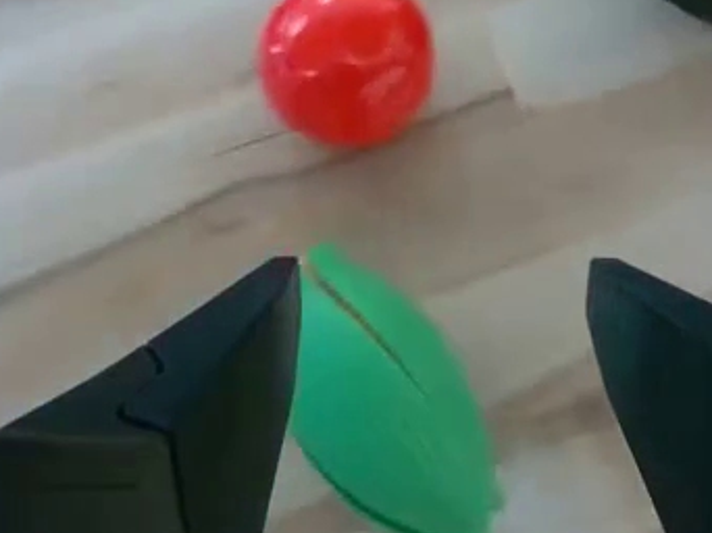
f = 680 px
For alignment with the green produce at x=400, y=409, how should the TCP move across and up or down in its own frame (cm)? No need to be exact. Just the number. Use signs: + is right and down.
-1, 6
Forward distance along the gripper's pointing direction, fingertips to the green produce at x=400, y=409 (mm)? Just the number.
43
